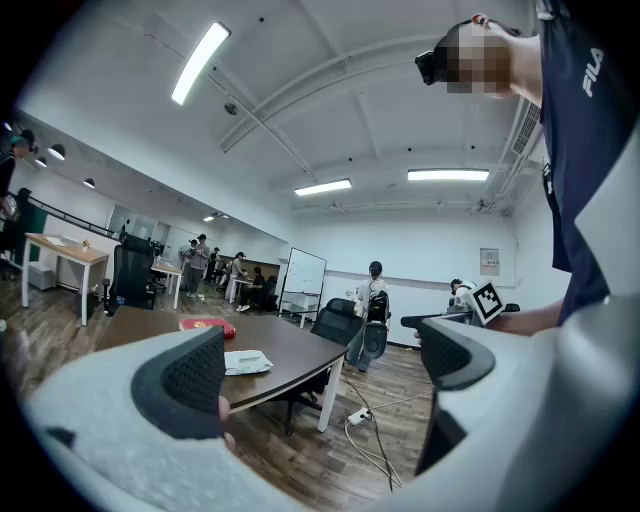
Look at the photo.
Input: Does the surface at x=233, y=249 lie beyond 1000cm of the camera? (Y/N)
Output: N
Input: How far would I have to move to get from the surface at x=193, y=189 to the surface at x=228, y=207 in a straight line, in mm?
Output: 857
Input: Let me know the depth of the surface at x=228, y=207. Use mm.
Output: 3030
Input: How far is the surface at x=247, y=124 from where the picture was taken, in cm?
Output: 208.0
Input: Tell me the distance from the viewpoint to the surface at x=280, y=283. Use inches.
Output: 182.7
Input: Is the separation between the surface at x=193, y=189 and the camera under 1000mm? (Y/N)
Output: N
